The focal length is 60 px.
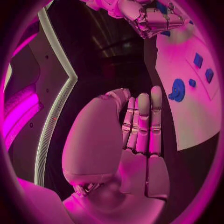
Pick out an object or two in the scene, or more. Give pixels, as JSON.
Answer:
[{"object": "board", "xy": [187, 112]}]

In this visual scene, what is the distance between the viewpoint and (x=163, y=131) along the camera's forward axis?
279 millimetres
